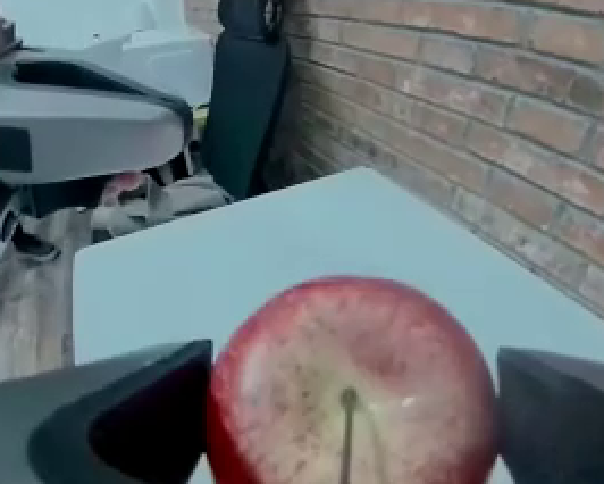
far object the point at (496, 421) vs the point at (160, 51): the point at (160, 51)
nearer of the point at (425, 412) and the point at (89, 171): the point at (425, 412)
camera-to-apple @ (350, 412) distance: 6.6 cm
